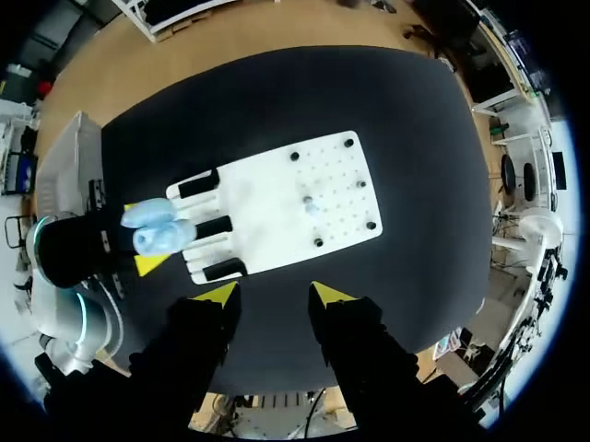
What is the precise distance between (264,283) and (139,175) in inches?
10.91

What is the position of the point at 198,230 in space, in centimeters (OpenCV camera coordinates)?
(-11.2, 2.1, 24.3)

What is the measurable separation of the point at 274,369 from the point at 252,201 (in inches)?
12.53

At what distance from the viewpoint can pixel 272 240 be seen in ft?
0.869

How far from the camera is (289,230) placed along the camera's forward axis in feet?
0.865

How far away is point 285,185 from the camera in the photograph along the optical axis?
26.0cm

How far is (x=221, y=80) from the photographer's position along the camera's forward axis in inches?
10.06

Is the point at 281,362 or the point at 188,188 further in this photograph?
the point at 281,362

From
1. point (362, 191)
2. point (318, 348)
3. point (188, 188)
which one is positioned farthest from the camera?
point (318, 348)

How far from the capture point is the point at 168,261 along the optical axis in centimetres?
27.4

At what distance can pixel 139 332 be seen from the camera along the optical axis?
0.939ft

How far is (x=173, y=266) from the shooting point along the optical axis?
27.4 centimetres

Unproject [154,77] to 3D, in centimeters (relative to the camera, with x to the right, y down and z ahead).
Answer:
(-25.8, -27.7, 25.4)

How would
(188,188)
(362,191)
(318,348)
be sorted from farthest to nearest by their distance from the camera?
1. (318,348)
2. (362,191)
3. (188,188)

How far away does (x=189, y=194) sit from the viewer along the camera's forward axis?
0.791ft

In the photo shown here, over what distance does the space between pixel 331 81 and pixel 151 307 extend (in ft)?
1.678

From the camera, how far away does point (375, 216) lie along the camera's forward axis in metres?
0.262

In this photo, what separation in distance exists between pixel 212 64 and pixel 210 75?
0.99 inches

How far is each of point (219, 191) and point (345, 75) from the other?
10.96 inches

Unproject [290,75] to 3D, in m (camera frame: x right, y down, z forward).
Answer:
(0.013, -0.223, 0.254)

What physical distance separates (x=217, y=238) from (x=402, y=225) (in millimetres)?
282

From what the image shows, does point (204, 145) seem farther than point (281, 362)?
No

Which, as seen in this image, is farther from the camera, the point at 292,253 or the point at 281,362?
the point at 281,362
